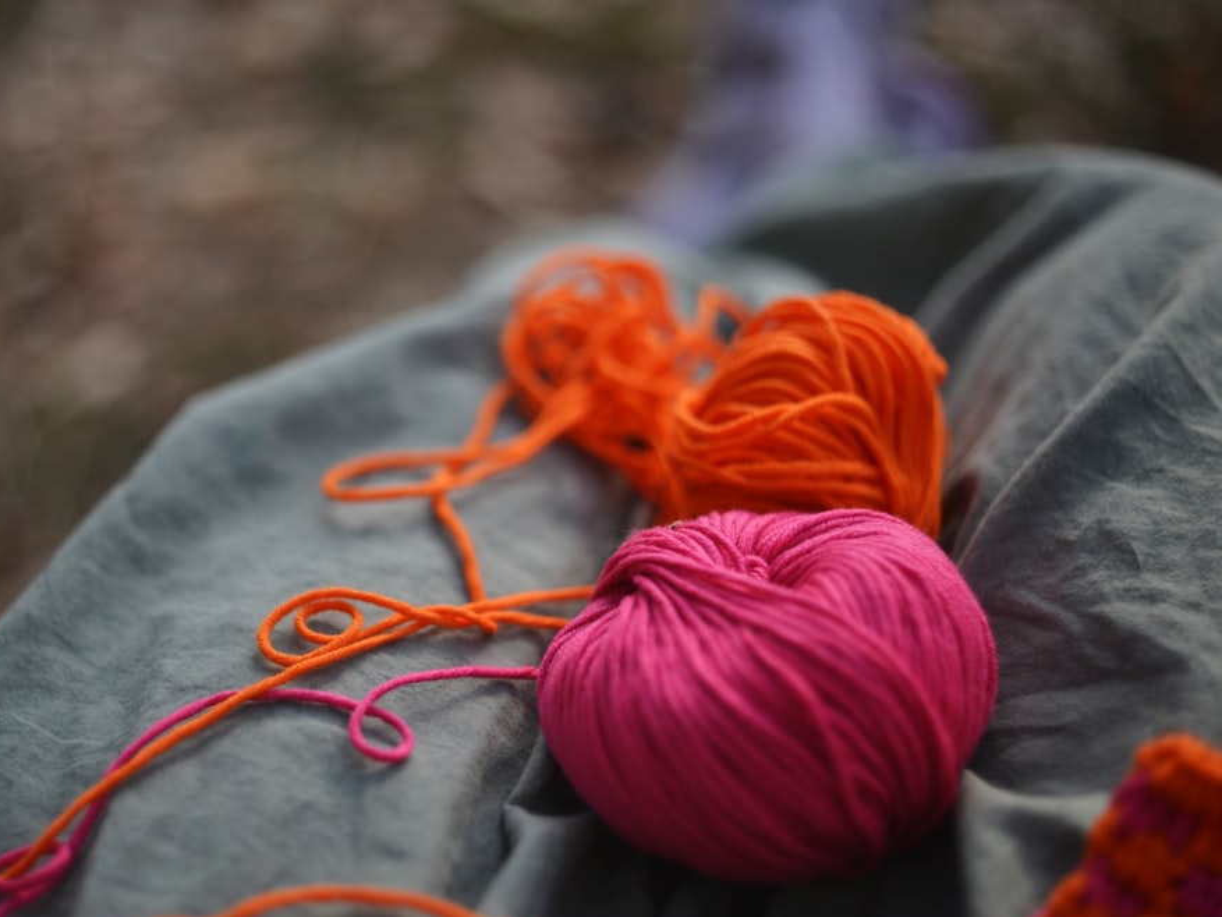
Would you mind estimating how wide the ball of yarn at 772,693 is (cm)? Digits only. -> 8.5
